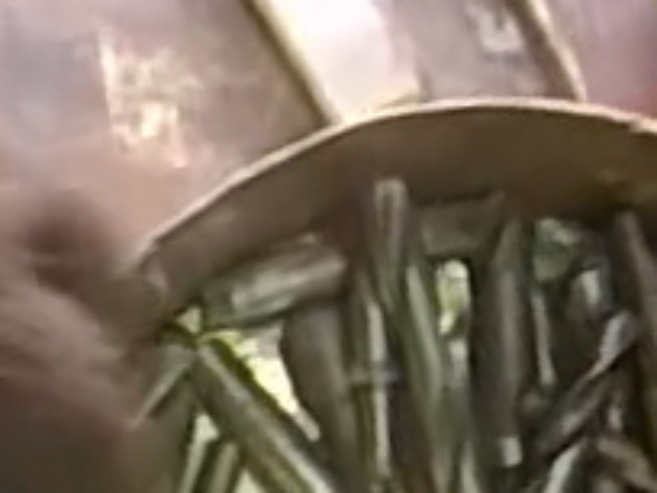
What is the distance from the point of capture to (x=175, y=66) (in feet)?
1.540

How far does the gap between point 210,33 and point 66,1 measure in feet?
0.124

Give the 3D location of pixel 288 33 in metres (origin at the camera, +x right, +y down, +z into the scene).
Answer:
(-0.010, -0.051, 0.459)

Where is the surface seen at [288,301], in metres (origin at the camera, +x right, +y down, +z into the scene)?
(-0.009, 0.013, 0.441)

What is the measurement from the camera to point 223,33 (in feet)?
1.548

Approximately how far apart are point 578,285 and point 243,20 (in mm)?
109

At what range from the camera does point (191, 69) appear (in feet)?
1.542

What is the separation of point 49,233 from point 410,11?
205 mm

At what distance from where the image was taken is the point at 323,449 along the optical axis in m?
0.435

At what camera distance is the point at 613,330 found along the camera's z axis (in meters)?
0.414

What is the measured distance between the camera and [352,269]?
432 millimetres

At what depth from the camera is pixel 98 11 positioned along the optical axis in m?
0.479

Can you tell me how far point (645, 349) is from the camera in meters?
0.417

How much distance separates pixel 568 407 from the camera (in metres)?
0.414

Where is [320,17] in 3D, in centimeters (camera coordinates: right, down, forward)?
(-0.2, -5.5, 46.2)
